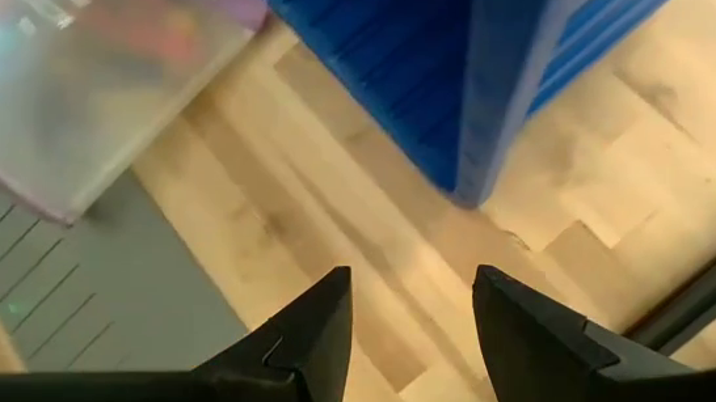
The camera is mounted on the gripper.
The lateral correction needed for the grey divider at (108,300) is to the left.
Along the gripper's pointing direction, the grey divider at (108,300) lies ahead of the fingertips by 8 inches.
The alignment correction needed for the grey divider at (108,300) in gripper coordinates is 9 inches to the left and 5 inches down.
